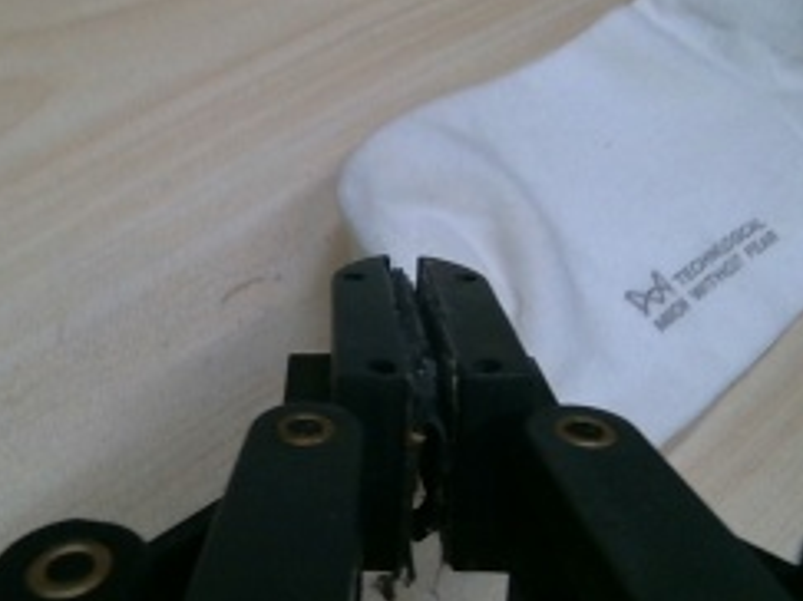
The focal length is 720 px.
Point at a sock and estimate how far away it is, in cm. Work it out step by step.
Location: (665, 186)
Endpoints: (575, 38), (789, 324)
Size in the image = √((789 - 575)² + (324 - 38)²) = 357 px
Physical size ≈ 8.3 cm
Distance = focal length · physical size / size in the image = 720 · 8.3 / 357 = 16.7 cm
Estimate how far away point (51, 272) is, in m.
0.127
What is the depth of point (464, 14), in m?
0.178
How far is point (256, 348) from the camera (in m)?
0.128
